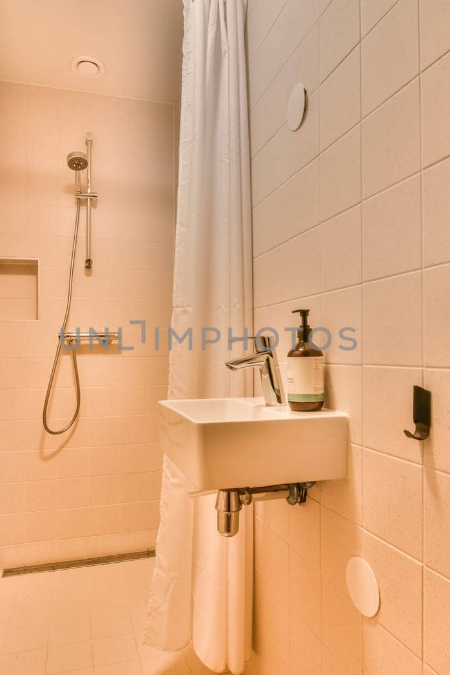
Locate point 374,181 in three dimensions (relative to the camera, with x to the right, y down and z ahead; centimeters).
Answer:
(27, -29, 82)

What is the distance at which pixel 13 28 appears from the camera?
5.90 feet

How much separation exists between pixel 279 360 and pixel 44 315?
1.42 metres

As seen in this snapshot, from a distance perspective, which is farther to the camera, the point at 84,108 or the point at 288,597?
the point at 84,108

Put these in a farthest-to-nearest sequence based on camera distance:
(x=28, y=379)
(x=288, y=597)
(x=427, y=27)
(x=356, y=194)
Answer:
1. (x=28, y=379)
2. (x=288, y=597)
3. (x=356, y=194)
4. (x=427, y=27)

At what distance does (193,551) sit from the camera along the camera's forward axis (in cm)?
141

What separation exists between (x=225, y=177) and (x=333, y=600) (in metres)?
1.17

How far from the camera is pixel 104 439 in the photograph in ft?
7.40

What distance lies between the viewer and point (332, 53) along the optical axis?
961 millimetres

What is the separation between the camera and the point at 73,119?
2.23 meters

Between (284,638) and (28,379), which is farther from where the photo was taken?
(28,379)

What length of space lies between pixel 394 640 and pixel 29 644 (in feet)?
4.57

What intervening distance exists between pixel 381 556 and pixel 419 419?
278 mm

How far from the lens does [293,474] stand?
2.88 ft

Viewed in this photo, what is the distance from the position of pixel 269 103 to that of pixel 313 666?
1450 mm

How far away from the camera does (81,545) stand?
7.25 feet

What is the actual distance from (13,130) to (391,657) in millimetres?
2488

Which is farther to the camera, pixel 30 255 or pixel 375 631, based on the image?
pixel 30 255

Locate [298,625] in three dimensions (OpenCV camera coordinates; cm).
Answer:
(18, 70, 109)

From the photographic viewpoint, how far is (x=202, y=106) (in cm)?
142

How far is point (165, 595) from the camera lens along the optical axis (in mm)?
1401

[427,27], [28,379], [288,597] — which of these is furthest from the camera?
[28,379]

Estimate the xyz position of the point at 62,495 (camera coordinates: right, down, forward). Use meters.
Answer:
(-0.82, 0.79, 2.18)
